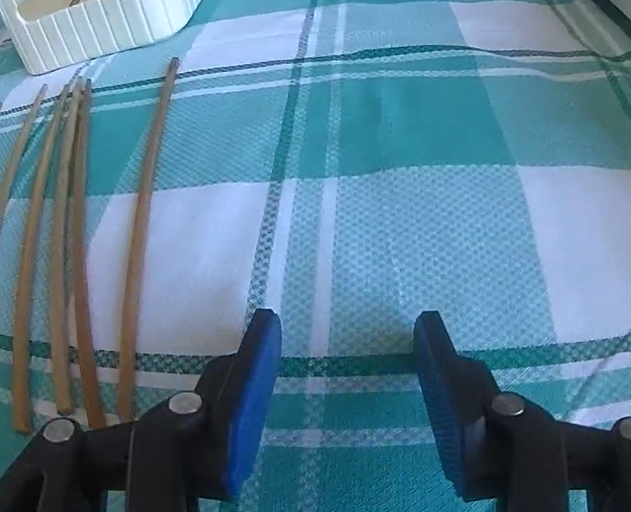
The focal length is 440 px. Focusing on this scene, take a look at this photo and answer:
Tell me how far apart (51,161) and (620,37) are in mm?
357

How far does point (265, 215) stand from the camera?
0.166m

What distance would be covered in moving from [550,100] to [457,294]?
0.121 metres

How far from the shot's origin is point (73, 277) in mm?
159

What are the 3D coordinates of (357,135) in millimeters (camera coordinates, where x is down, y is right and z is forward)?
(-53, 18, 185)

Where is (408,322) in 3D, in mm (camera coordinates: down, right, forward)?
(21, 29, 133)

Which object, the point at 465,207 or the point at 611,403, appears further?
the point at 465,207

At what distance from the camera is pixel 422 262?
14.4 cm

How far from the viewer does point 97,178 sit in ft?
0.637

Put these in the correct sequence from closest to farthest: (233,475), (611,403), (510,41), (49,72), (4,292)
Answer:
(233,475)
(611,403)
(4,292)
(510,41)
(49,72)

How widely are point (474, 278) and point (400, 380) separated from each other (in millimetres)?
43

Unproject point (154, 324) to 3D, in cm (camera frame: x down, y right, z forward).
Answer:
(2.5, -5.7, 14.5)

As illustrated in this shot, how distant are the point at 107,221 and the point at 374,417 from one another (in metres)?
0.137

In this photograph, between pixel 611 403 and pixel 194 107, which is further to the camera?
pixel 194 107

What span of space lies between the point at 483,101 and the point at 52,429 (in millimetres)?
207

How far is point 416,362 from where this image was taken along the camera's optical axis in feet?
0.411

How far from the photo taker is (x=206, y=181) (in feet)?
0.595

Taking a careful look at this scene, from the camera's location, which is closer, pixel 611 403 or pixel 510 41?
pixel 611 403

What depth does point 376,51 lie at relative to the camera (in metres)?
0.224

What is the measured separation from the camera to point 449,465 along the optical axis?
7.7 centimetres

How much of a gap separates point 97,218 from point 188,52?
5.61 inches

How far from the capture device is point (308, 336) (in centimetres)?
13.6

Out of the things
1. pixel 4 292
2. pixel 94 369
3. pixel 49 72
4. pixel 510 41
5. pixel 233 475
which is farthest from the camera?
pixel 49 72
